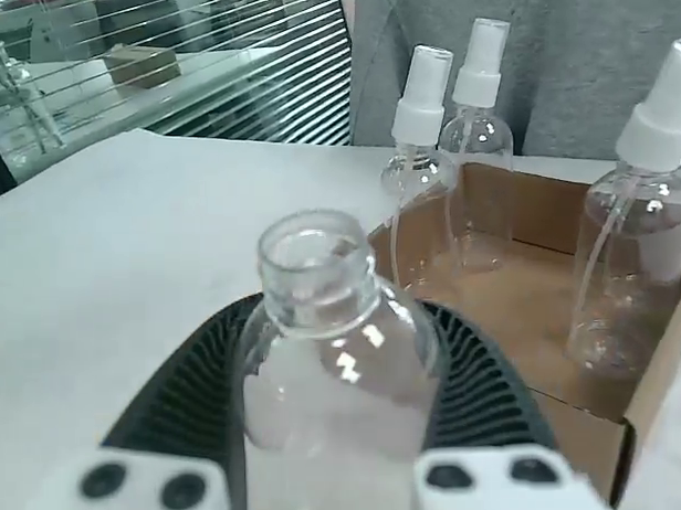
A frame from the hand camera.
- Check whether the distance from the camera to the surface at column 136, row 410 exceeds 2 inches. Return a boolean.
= True
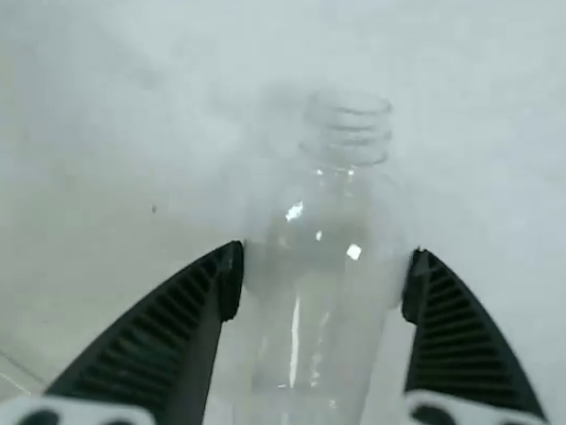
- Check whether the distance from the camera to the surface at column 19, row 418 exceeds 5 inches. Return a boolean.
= False
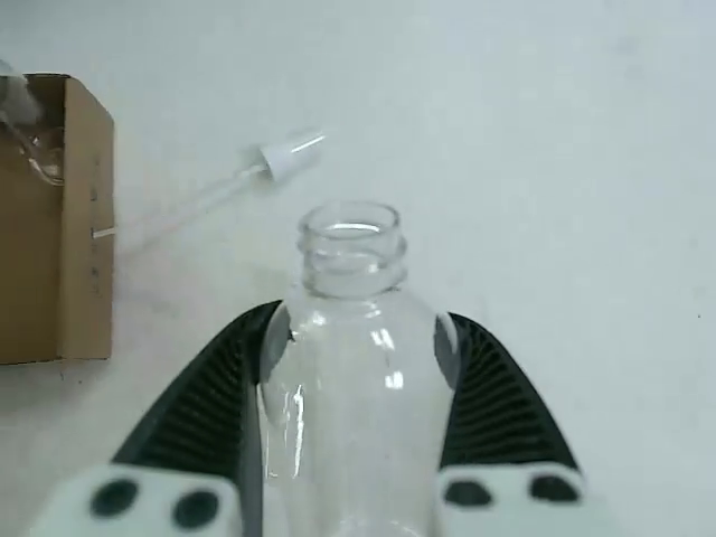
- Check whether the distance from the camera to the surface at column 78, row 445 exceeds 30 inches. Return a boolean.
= False
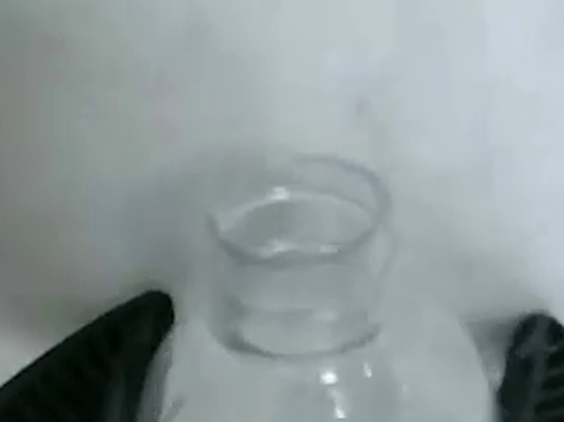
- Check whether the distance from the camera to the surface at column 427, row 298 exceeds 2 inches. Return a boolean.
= True
